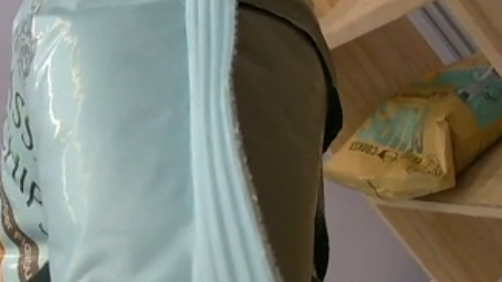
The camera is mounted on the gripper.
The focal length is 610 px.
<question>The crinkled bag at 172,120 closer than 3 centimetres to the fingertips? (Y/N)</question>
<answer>N</answer>
